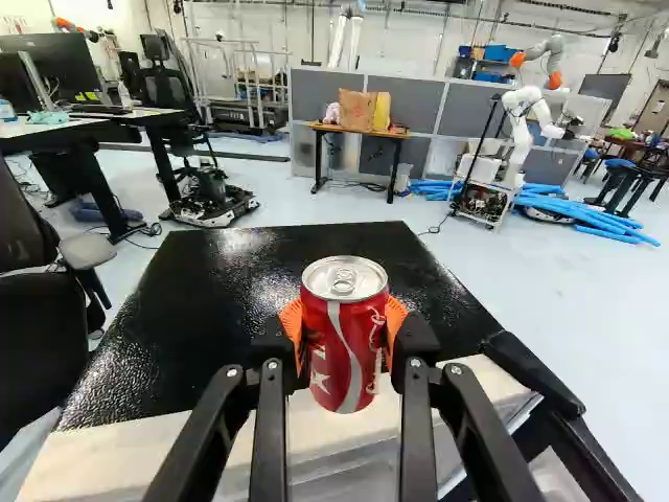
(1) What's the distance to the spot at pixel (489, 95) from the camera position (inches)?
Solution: I'd estimate 100.6 in.
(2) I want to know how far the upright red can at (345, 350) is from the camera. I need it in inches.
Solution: It's about 6.4 in away.
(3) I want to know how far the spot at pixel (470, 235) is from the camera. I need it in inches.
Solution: Roughly 92.1 in.
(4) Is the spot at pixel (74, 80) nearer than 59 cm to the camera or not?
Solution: No.
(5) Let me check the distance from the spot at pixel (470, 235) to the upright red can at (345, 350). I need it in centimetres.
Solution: Approximately 250.0 cm.
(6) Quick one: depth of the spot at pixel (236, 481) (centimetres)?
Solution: Maybe 18.0 cm.
